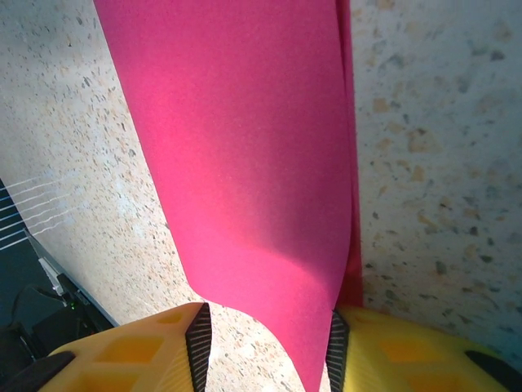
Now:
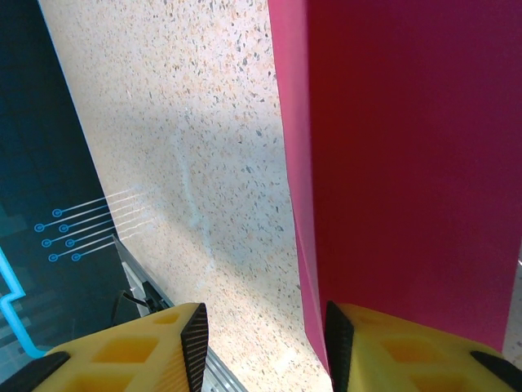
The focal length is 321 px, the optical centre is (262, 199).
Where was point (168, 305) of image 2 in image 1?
[85, 295]
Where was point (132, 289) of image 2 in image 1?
[54, 286]
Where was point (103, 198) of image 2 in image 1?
[6, 188]
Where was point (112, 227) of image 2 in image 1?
[21, 221]
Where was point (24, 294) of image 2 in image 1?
out of view
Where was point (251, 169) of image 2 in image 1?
[89, 80]
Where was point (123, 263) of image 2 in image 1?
[40, 259]
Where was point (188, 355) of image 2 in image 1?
on the gripper
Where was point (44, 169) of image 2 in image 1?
out of view
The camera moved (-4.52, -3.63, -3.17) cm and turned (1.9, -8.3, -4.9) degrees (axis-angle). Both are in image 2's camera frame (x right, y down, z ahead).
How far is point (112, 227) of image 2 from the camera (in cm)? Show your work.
Same point in image 1: (21, 221)
Lens distortion: small
Corrected for the turn = (21, 221) rotated by (-1.9, 8.3, 4.9) degrees = (85, 212)
Disparity in x = 85 − 112 = -27 px
Pixels from centre = 85 − 262 = -177 px
Depth = (focal length × move right − pixels from centre × move ahead) / disparity = (321 × (-4.52) − (-177) × (-3.17)) / (-27) = (-1450.92 − 561.09) / (-27) = -2012.01 / (-27) = 74.5 cm
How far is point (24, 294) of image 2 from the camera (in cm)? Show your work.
Same point in image 1: out of view, so can't triangulate
Depth ≈ 66.8 cm
